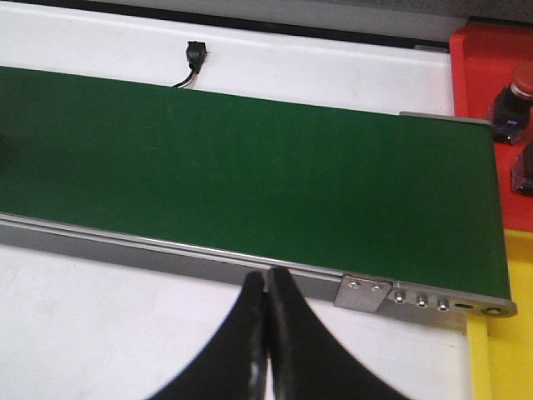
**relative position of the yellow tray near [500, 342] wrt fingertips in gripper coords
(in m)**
Right: 0.181 meters, down: 0.150 meters and forward: 0.156 meters

